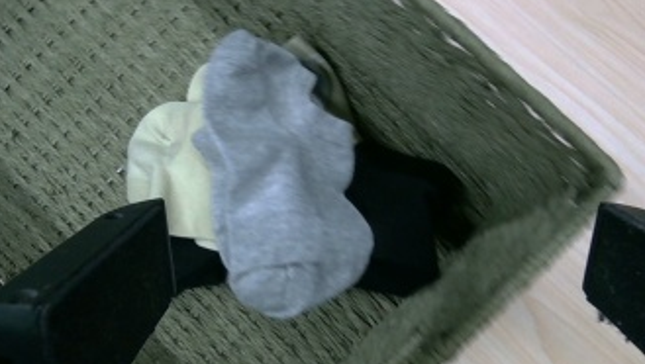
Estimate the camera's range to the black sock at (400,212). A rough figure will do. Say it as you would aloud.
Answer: Two hundred fifteen millimetres.
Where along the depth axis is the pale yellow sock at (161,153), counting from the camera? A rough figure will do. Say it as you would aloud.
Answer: Two hundred fifty-five millimetres.
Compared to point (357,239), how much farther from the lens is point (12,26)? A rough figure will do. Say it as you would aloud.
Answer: Ninety-three millimetres.
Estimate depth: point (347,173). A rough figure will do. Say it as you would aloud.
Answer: Two hundred twenty-five millimetres.
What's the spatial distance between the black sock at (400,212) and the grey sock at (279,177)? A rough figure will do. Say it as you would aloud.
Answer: Sixty-four millimetres.
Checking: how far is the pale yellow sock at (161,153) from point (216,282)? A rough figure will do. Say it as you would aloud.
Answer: Eighty-three millimetres.
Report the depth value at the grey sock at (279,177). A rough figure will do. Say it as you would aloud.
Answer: Two hundred millimetres.
